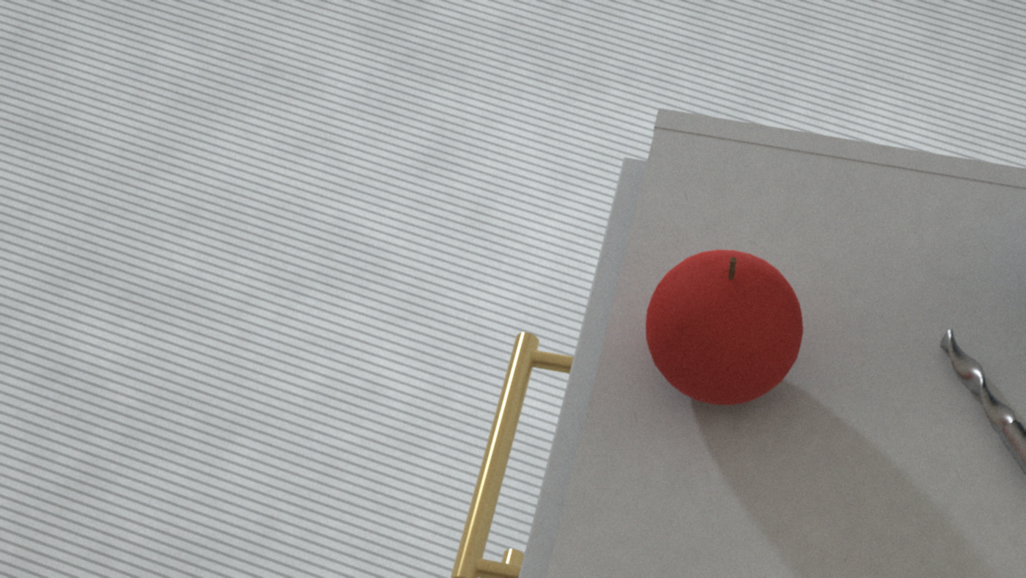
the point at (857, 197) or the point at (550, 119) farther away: The point at (550, 119)
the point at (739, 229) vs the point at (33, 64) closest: The point at (739, 229)
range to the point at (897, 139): 2.146 m
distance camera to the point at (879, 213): 1.170 m
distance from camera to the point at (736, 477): 1.067 m
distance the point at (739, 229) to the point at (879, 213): 0.062 m
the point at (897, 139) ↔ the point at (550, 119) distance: 0.274 m
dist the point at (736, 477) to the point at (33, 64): 1.223 m
